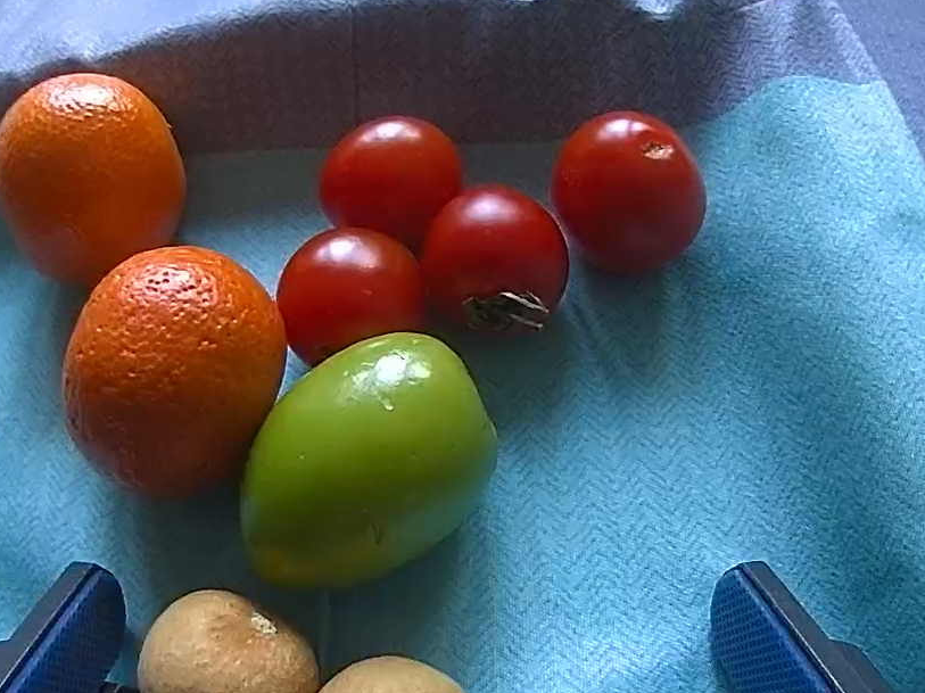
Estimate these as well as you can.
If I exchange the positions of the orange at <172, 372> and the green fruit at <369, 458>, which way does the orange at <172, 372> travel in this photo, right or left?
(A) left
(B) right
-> B
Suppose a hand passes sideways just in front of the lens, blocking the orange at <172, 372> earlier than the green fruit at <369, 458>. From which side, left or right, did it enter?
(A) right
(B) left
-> B
